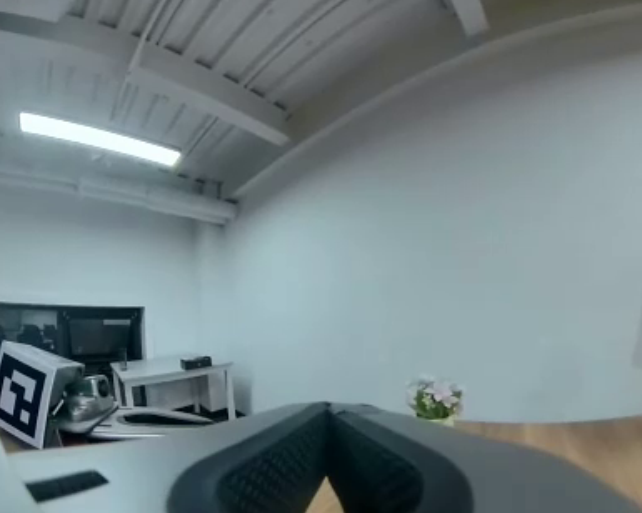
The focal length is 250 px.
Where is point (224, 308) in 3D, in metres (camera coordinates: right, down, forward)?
(-1.153, 0.614, 2.846)

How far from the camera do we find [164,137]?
2.228 meters

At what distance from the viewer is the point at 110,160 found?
1.754 meters

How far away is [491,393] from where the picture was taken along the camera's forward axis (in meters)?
1.028

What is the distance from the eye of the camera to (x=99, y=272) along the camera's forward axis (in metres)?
2.267

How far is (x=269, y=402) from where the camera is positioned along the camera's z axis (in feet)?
7.100

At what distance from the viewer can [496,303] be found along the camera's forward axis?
1.091 m

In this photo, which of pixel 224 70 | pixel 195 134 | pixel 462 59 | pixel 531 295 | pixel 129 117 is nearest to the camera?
pixel 531 295

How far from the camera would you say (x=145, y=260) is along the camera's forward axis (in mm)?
2658

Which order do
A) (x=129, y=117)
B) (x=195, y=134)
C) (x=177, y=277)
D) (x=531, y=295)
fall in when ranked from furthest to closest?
(x=177, y=277) > (x=195, y=134) > (x=129, y=117) > (x=531, y=295)

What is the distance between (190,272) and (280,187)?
1.683 m

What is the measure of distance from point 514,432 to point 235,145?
3018mm

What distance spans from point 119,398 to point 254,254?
2.258 m

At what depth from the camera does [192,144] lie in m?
2.397

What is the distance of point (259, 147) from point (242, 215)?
0.764m

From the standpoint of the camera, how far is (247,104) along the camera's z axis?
1816 millimetres

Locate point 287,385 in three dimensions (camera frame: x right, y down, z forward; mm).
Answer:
(-294, 1117, 2008)

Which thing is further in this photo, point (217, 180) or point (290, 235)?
point (217, 180)

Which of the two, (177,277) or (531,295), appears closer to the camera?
(531,295)

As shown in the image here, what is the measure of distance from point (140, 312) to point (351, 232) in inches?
102.58

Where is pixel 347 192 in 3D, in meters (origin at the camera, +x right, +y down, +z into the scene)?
(0.191, -0.466, 1.800)

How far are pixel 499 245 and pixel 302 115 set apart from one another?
72.35 inches

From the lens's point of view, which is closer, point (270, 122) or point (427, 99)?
point (427, 99)
